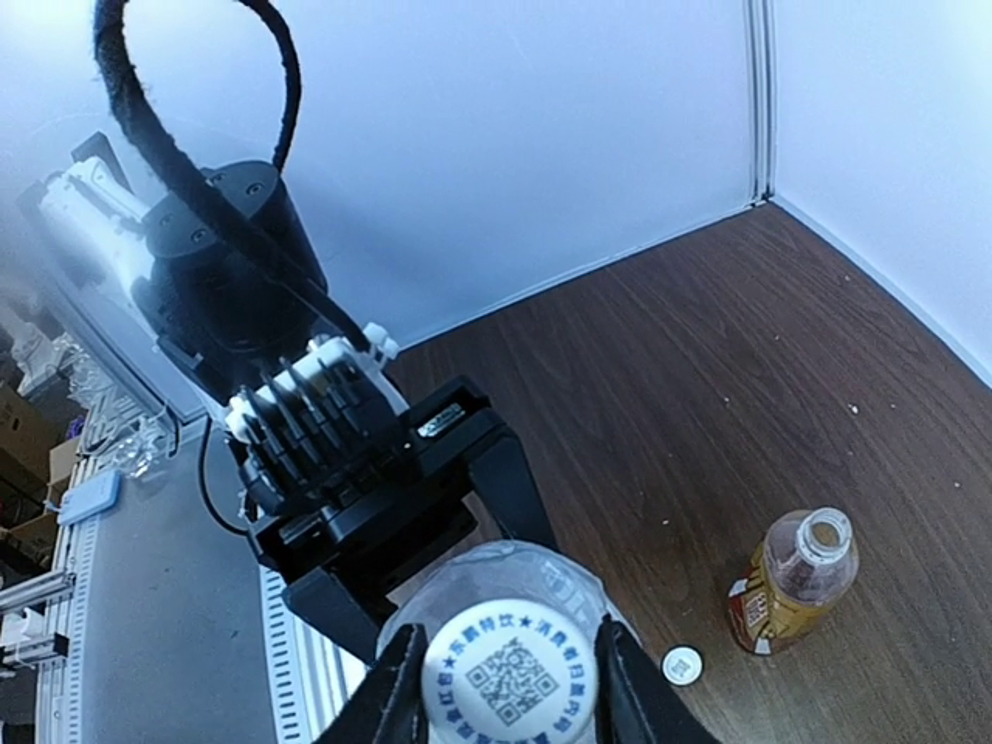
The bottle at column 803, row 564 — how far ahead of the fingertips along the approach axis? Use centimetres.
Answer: 12.1 cm
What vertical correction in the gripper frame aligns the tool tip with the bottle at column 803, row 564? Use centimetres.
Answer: 11.3 cm down
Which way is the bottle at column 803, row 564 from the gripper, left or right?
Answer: Right
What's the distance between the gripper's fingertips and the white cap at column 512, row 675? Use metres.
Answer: 0.017 m
